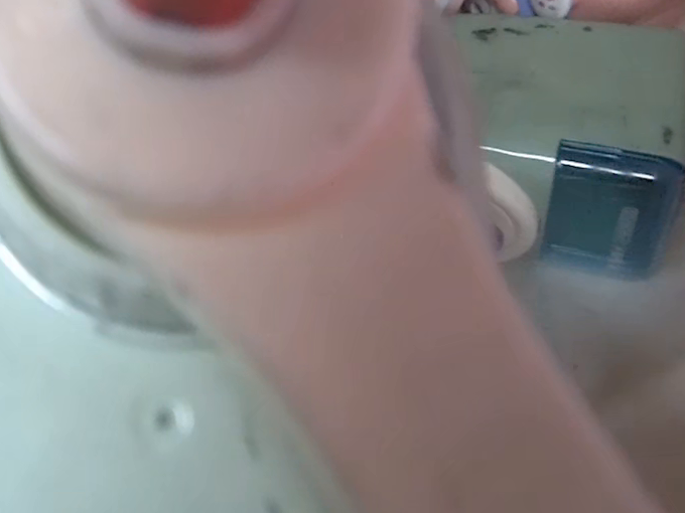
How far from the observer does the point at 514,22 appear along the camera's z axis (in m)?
0.24

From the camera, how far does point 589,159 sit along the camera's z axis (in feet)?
0.72

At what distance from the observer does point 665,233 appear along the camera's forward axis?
23.4 cm

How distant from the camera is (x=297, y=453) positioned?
0.177 ft

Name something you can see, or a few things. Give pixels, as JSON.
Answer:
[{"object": "pale green sharpener", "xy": [21, 413]}]

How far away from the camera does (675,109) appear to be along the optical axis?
22.5 centimetres

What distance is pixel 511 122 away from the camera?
0.737ft

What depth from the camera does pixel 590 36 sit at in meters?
0.24

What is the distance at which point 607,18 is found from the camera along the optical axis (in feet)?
0.81
